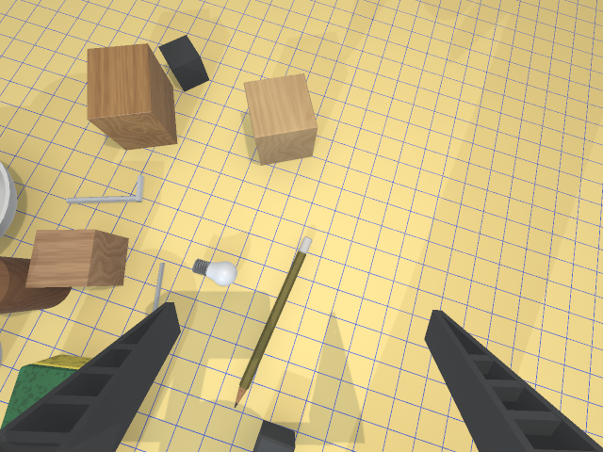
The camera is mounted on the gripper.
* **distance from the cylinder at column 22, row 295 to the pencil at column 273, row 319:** 17.1 cm
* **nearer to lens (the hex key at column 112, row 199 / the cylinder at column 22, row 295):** the cylinder
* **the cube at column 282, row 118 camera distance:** 19.9 cm
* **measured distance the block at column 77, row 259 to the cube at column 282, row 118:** 17.7 cm
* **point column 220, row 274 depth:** 20.1 cm
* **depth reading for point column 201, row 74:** 24.9 cm
